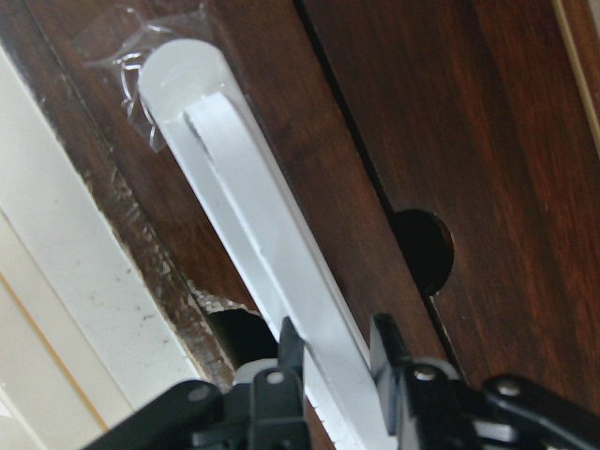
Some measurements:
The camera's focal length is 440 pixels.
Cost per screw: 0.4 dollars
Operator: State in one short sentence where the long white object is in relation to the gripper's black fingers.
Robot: The long white object is between the gripper's black fingers.
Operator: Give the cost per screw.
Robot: 0.4 dollars
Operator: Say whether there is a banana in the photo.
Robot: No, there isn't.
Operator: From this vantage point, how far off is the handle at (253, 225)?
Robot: 131 mm, roughly.
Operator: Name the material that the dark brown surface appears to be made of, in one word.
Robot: Wood
